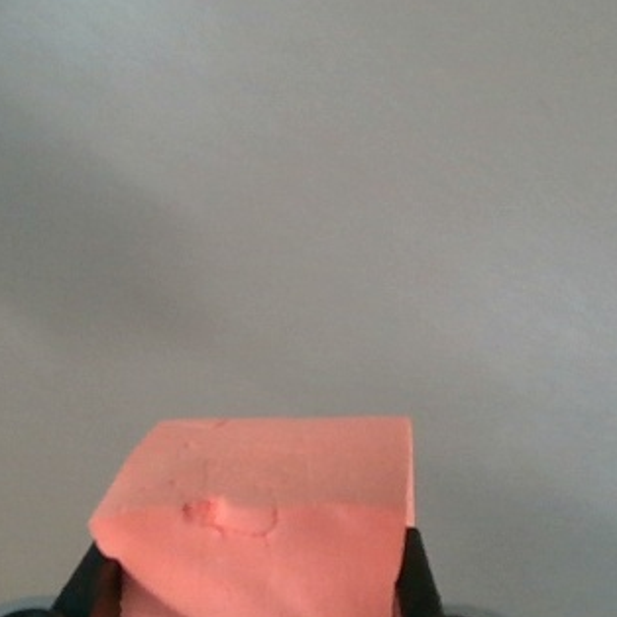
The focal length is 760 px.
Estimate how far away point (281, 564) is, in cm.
13.9
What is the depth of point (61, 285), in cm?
39.3
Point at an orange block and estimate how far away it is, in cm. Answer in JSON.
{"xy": [252, 533], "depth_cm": 13.9}
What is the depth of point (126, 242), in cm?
38.9
